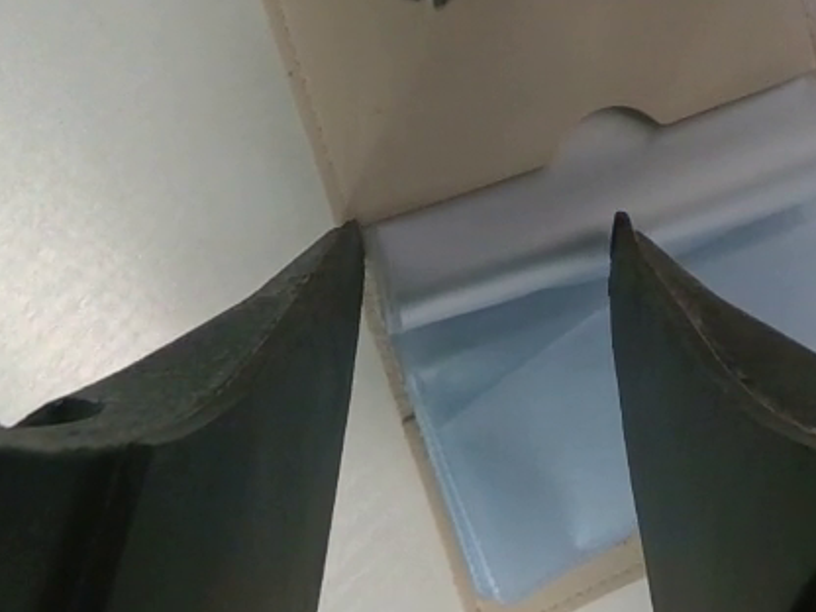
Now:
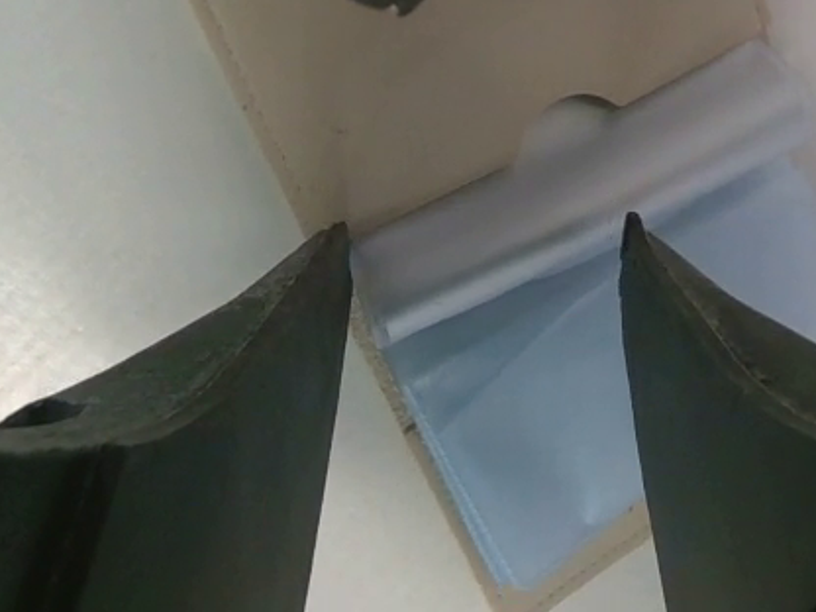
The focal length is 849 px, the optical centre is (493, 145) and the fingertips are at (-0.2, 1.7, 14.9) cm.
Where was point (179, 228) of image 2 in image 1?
[260, 215]
